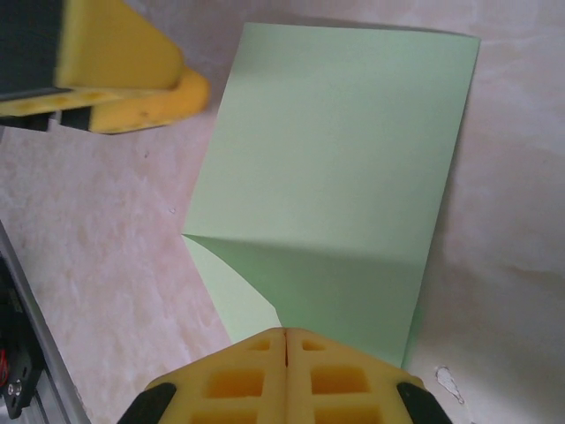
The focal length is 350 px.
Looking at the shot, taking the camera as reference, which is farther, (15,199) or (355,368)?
(15,199)

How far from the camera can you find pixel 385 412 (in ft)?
0.185

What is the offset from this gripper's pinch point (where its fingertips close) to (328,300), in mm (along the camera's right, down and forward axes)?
(17, -3, 40)

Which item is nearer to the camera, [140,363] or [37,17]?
[37,17]

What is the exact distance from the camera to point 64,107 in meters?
0.124

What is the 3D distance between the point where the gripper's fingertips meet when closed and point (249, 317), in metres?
0.053

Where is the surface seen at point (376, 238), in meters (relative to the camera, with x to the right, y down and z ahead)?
(0.036, 0.009, 0.132)

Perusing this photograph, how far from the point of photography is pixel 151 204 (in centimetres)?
24.5

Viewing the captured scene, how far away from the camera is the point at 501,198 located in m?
0.117

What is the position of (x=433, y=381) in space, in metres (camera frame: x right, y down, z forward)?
(0.054, 0.059, 0.123)

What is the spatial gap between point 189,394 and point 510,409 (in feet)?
0.343

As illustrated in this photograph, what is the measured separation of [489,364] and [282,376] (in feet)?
0.278

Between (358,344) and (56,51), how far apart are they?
0.454 ft

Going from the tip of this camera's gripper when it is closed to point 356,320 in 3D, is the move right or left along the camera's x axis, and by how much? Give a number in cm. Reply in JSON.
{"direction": "right", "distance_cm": 2.7}

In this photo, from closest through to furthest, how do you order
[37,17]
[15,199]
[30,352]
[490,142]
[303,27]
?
[37,17] < [490,142] < [303,27] < [30,352] < [15,199]

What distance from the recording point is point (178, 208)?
0.735 feet

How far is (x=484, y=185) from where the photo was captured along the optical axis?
12.1 centimetres

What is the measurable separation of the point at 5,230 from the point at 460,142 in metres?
0.522

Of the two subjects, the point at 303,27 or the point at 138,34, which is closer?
the point at 138,34

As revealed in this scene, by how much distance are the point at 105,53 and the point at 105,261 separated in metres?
0.207

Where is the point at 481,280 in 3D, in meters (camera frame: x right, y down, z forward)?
(0.068, 0.022, 0.118)

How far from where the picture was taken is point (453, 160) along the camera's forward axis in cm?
12.8

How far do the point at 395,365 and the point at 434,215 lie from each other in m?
0.057

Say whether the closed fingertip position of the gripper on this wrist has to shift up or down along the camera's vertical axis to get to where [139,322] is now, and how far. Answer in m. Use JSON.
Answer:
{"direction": "down", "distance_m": 0.037}

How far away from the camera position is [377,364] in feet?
0.233

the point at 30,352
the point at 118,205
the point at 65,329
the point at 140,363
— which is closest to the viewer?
the point at 140,363

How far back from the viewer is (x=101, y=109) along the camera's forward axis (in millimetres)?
174
